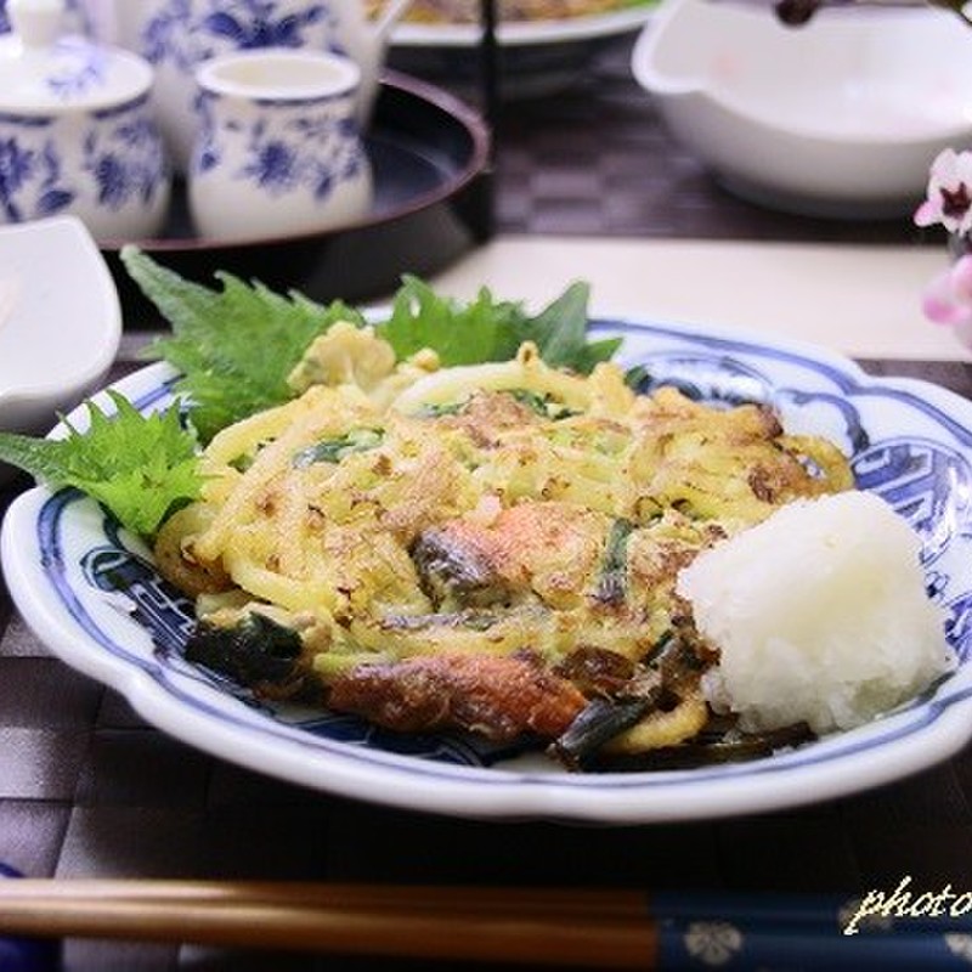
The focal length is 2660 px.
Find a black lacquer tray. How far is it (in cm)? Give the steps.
Pixel: (368, 247)
Opposite edges: (124, 309), (489, 156)
Apparent size = sqrt((489 - 124)^2 + (309 - 156)^2) = 396 px
Actual size: about 12.4 cm
Distance = focal length * actual size / apparent size = 2660 * 12.4 / 396 = 83.3 cm
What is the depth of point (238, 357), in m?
0.685
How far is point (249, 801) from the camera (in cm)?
58.5
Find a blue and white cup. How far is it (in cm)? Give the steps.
Pixel: (278, 147)
Opposite edges: (259, 237), (298, 52)
Apparent size = sqrt((298 - 259)^2 + (237 - 52)^2) = 189 px
Actual size: about 5.8 cm
Distance = focal length * actual size / apparent size = 2660 * 5.8 / 189 = 81.6 cm
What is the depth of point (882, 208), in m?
0.880
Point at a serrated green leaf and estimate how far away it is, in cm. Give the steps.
Pixel: (231, 339)
Opposite edges: (122, 259), (294, 363)
Apparent size = sqrt((294 - 122)^2 + (363 - 259)^2) = 201 px
Actual size: about 5.2 cm
Distance = focal length * actual size / apparent size = 2660 * 5.2 / 201 = 68.8 cm
